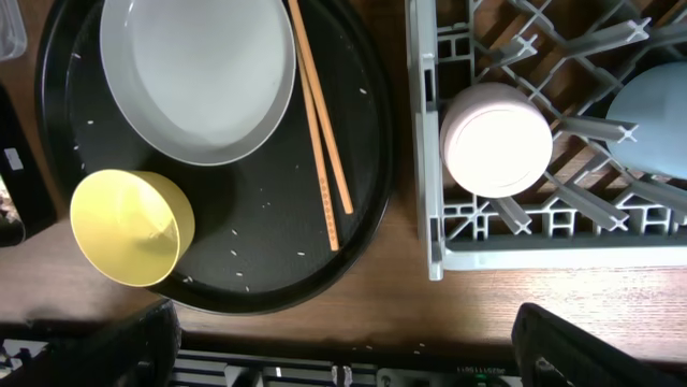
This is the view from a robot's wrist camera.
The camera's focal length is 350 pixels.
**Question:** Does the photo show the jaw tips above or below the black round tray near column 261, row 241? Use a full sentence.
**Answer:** The jaw tips appear below the black round tray near column 261, row 241 in the photo.

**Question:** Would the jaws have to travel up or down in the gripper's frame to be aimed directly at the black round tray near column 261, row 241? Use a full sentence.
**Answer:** To aim directly at the black round tray near column 261, row 241, the end effector must shift, in its own frame, down.

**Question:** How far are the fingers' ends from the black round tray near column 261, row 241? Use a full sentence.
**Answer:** The black round tray sits 28.0 centimetres from the gripper's fingertips.

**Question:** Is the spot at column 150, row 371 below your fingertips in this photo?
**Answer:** Yes.

